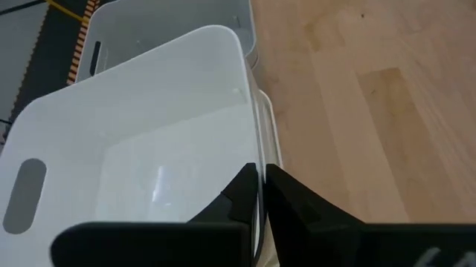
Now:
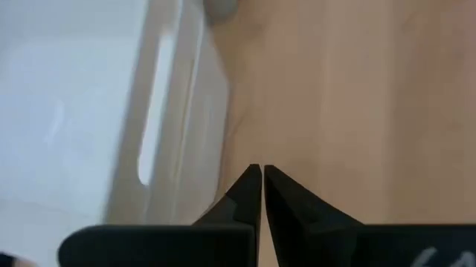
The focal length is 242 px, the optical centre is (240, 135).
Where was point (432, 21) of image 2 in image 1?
[388, 96]
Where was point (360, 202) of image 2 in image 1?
[389, 213]
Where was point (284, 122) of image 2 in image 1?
[321, 172]
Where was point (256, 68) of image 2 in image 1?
[291, 141]
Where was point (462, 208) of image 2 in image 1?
[453, 201]
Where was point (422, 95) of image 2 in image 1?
[400, 137]
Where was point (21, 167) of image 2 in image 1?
hidden
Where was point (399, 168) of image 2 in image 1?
[404, 185]
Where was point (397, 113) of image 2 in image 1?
[390, 151]
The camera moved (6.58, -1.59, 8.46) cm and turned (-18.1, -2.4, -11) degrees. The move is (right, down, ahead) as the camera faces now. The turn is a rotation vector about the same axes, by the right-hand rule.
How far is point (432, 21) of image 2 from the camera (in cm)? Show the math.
In image 1: (388, 96)
Lens distortion: small
Without the rotation = (388, 96) rotated by (18.1, 2.4, 11) degrees = (430, 44)
Disparity in y = 44 - 21 = 23 px
Pixels from centre = 44 - 135 = -91 px
Depth = (focal length · move down - pixels from centre · move ahead) / disparity = (242 · (-1.59) - (-91) · 8.46) / 23 = (-384.78 - (-769.86)) / 23 = 385.08 / 23 = 16.7 cm
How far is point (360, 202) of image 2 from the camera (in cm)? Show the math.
In image 1: (389, 213)
Lens distortion: small
Without the rotation = (389, 213) rotated by (18.1, 2.4, 11) degrees = (383, 162)
Disparity in y = 162 - 202 = -40 px
Pixels from centre = 162 - 135 = 27 px
Depth = (focal length · move down - pixels from centre · move ahead) / disparity = (242 · (-1.59) - 27 · 8.46) / (-40) = (-384.78 - 228.42) / (-40) = -613.2 / (-40) = 15.3 cm
